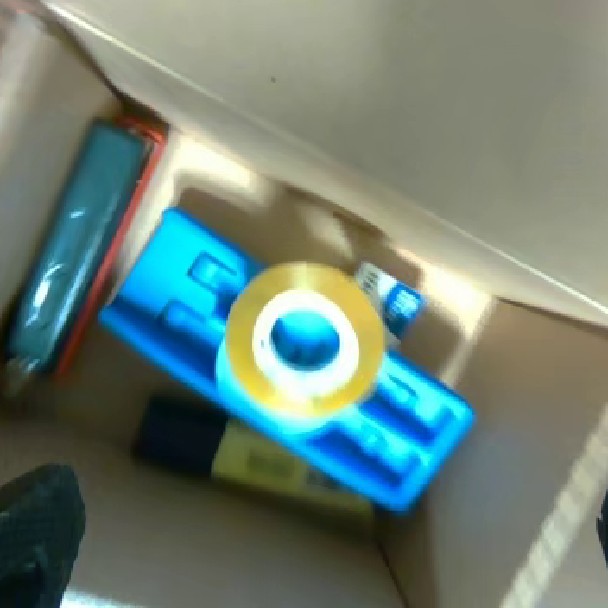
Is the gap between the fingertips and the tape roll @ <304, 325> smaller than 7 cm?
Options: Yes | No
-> No
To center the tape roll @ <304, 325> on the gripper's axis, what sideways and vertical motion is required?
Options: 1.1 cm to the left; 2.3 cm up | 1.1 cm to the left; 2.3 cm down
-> 1.1 cm to the left; 2.3 cm down
